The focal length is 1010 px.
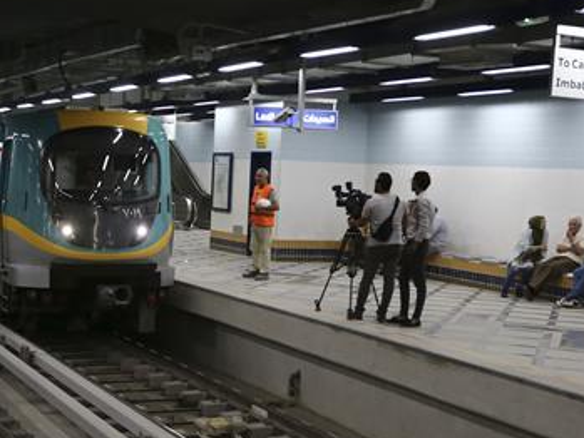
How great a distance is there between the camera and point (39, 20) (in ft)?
50.5

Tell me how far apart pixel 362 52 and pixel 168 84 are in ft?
17.0

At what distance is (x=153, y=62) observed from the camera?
15.1 metres

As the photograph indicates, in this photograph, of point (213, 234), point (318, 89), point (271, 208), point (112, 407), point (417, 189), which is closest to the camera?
point (112, 407)

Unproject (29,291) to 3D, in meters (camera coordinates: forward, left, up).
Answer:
(11.24, 2.99, -0.82)

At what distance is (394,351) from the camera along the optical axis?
930cm

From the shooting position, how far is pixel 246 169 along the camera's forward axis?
19.6 m

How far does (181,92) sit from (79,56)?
4279 mm

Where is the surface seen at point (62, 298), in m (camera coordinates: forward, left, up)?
(11.41, 2.64, -0.91)

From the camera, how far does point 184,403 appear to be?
9.32 metres

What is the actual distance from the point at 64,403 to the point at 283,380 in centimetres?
455

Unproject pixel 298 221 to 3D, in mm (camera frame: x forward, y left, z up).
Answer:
(19221, -98, -62)

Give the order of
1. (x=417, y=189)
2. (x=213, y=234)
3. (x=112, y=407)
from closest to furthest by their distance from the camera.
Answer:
(x=112, y=407) < (x=417, y=189) < (x=213, y=234)

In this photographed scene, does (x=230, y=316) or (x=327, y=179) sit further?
(x=327, y=179)

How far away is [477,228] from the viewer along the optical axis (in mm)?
17452

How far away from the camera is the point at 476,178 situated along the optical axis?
57.1ft

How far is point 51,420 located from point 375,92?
11391mm

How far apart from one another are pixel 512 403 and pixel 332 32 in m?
5.39

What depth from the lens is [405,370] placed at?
29.9ft

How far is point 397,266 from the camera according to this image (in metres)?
11.1

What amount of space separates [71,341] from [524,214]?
7.85 meters

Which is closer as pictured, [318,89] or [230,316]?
[230,316]
